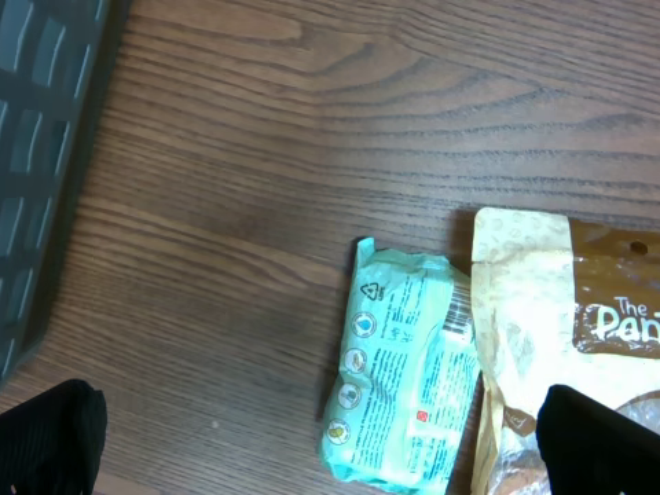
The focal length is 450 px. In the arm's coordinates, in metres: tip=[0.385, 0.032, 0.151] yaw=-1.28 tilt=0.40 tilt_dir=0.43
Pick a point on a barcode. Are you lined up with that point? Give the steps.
Barcode: at (458, 318)
Where the gripper would land: (329, 292)
Gap right in the picture ≈ 0.066 m
Gap up in the picture ≈ -0.009 m
Picture right, in the arm's axes = (cos(yaw), sin(yaw)) = (cos(-1.28), sin(-1.28)) = (0.287, -0.958)
Picture up, in the arm's axes = (-sin(yaw), cos(yaw)) = (0.958, 0.287)
Move = gap right × picture right + gap up × picture up = 0.066 × (0.287, -0.958) + (-0.009) × (0.958, 0.287) = (0.010, -0.066) m
Goal = tip + move = (0.385, 0.032) + (0.010, -0.066) = (0.395, -0.034) m
Length of the move = √(0.010² + (-0.066)²) = 0.067 m
Lined up (within 0.02 m)? 0.067 ≥ 0.02, so no
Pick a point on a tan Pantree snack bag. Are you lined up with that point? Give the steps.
Tan Pantree snack bag: at (613, 308)
Where the gripper would land: (329, 292)
Gap right in the picture ≈ 0.124 m
Gap up in the picture ≈ 0.003 m
Picture right, in the arm's axes = (cos(yaw), sin(yaw)) = (cos(-1.28), sin(-1.28)) = (0.287, -0.958)
Picture up, in the arm's axes = (-sin(yaw), cos(yaw)) = (0.958, 0.287)
Move = gap right × picture right + gap up × picture up = 0.124 × (0.287, -0.958) + 0.003 × (0.958, 0.287) = (0.038, -0.118) m
Goal = tip + move = (0.385, 0.032) + (0.038, -0.118) = (0.423, -0.086) m
Length of the move = √(0.038² + (-0.118)²) = 0.124 m
Lined up (within 0.02 m)? 0.124 ≥ 0.02, so no
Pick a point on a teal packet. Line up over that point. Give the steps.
Teal packet: at (400, 400)
Where the gripper would land: (329, 292)
Gap right in the picture ≈ 0.037 m
Gap up in the picture ≈ -0.051 m
Picture right, in the arm's axes = (cos(yaw), sin(yaw)) = (cos(-1.28), sin(-1.28)) = (0.287, -0.958)
Picture up, in the arm's axes = (-sin(yaw), cos(yaw)) = (0.958, 0.287)
Move = gap right × picture right + gap up × picture up = 0.037 × (0.287, -0.958) + (-0.051) × (0.958, 0.287) = (-0.038, -0.050) m
Goal = tip + move = (0.385, 0.032) + (-0.038, -0.050) = (0.347, -0.018) m
Length of the move = √((-0.038)² + (-0.050)²) = 0.063 m
Lined up to begin with (within 0.02 m)? 0.063 ≥ 0.02, so no
